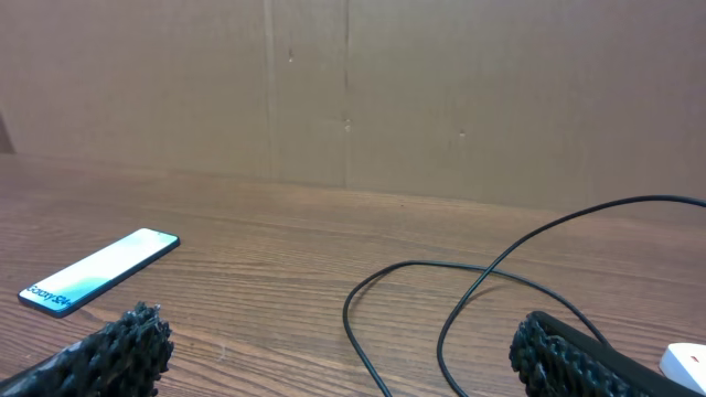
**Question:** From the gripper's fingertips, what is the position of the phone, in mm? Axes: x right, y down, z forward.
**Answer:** (-303, 66, 285)

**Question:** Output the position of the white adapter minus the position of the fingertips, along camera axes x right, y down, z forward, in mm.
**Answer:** (257, 95, 180)

